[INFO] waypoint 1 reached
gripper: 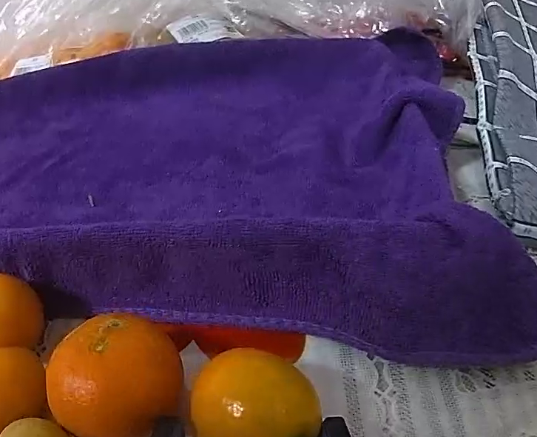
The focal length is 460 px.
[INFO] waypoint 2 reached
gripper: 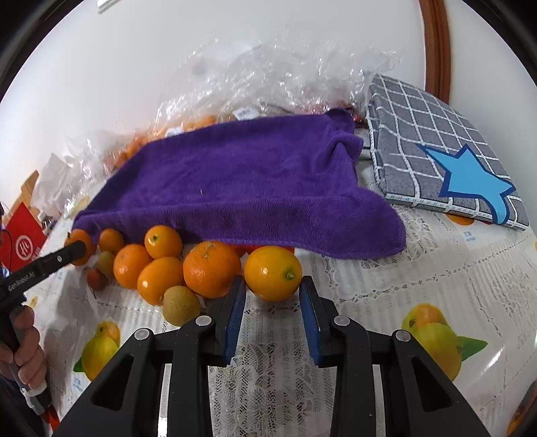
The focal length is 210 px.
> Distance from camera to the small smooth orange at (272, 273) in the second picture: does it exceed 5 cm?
yes
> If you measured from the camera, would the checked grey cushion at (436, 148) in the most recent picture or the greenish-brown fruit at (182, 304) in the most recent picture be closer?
the greenish-brown fruit
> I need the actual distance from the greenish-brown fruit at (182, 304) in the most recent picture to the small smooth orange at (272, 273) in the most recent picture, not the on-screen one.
6.2 cm
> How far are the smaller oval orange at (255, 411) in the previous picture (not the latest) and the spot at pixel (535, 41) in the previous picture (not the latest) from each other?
31.2 cm
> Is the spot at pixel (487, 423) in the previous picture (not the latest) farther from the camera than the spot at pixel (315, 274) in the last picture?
no
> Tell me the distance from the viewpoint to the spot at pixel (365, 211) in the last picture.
12.8 cm
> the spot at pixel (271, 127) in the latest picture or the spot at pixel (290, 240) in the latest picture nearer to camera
the spot at pixel (290, 240) in the latest picture
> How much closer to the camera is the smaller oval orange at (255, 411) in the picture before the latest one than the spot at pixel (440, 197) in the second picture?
4.4 cm
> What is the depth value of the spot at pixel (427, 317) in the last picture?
10.1 cm
